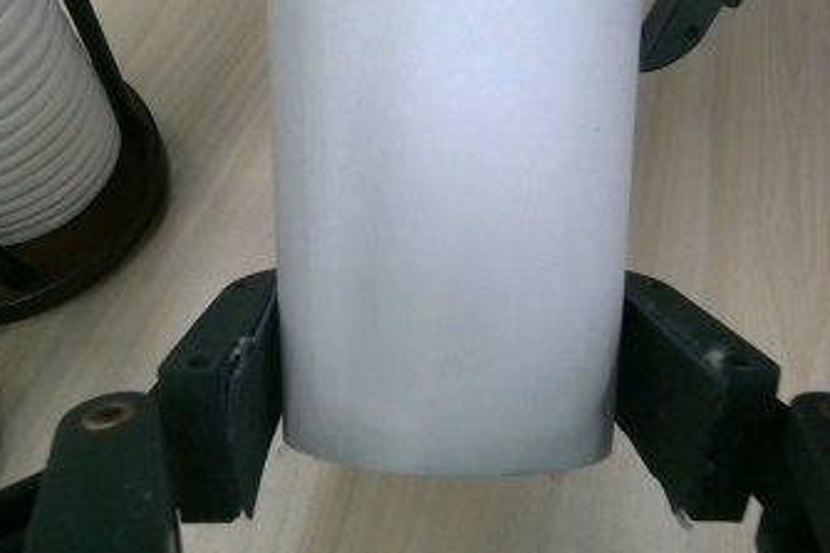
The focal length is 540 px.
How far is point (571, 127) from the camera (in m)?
0.067
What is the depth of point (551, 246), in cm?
6.8
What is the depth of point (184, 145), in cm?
20.6
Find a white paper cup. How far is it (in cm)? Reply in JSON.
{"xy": [449, 212], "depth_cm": 6.6}
